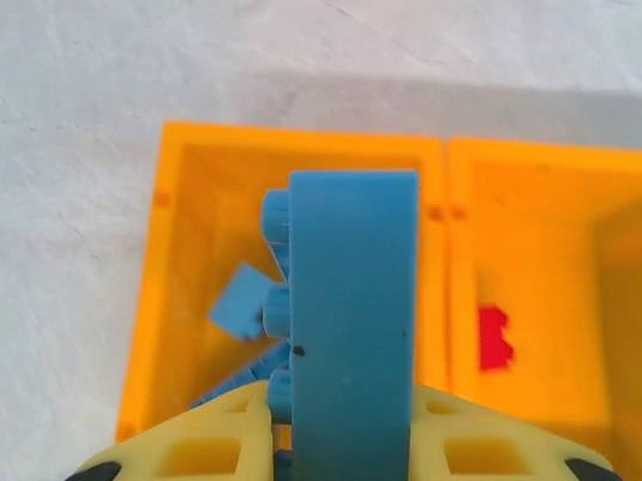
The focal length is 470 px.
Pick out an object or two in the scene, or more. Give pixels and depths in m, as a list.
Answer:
- blue brick (353, 305): 0.066 m

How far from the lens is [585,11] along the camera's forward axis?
31.0cm

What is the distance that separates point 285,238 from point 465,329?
0.432 feet

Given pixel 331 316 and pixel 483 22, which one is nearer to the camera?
pixel 331 316

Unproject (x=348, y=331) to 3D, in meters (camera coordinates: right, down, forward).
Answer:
(0.004, 0.013, 0.067)

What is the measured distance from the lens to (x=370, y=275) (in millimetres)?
65

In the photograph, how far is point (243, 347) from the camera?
0.825 feet

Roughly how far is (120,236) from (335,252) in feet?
0.76

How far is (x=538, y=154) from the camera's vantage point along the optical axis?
200mm

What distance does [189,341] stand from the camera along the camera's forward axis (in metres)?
0.22

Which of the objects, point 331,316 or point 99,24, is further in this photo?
point 99,24

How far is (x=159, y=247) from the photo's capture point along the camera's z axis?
0.613 feet

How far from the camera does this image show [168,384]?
0.639 feet

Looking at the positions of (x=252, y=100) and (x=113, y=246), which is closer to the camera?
(x=113, y=246)

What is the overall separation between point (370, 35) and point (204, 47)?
0.346 ft

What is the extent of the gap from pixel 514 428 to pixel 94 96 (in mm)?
296

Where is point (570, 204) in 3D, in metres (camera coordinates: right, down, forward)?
(0.131, -0.019, 0.241)

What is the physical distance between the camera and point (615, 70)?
0.30 metres
